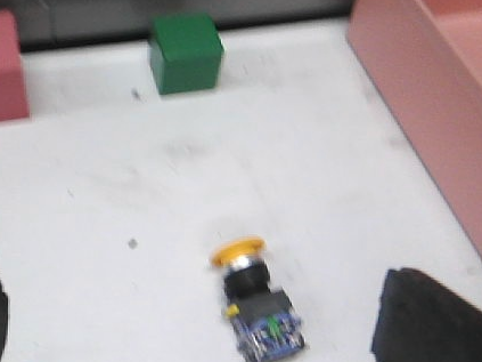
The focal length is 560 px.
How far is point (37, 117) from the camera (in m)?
0.430
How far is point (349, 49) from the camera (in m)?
0.514
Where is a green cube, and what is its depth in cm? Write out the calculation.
Pixel: (186, 47)
Opposite edges: (181, 15), (191, 90)
Size in the image = sqrt((191 - 181)^2 + (90 - 15)^2) = 76 px
Physical size: about 5.9 cm
Distance from the camera = focal length * physical size / size in the image = 560 * 5.9 / 76 = 43.5 cm
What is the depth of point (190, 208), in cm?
40.2
